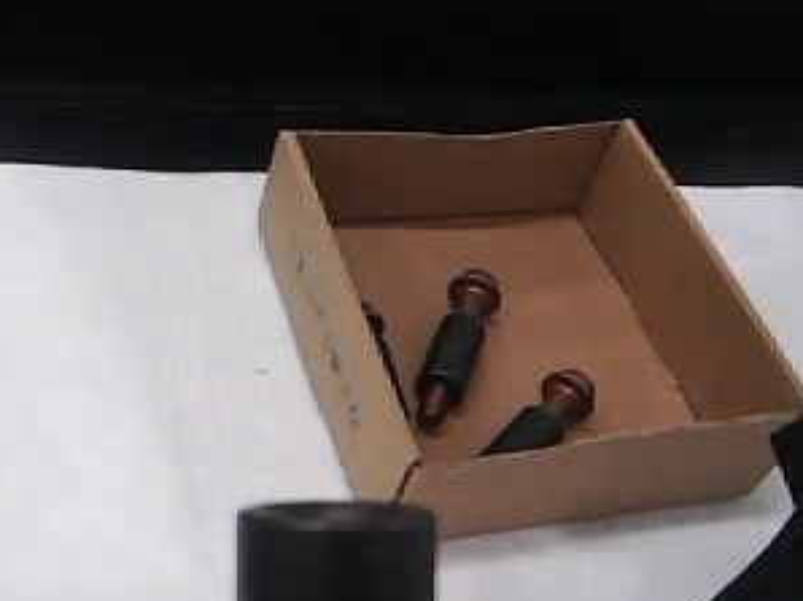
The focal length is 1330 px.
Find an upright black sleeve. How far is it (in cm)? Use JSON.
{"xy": [332, 580], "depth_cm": 10.7}
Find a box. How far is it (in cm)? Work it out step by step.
Location: (602, 472)
Endpoints: (297, 346), (740, 284)
Span in the image = √((740 − 297)² + (346 − 284)²) = 447 px
Actual span ≈ 15.7 cm
Distance from the camera = focal length × actual span ÷ span in the image = 1330 × 15.7 ÷ 447 = 46.7 cm
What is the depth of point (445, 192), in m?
0.517
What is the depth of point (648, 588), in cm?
44.0
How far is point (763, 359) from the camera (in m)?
0.457
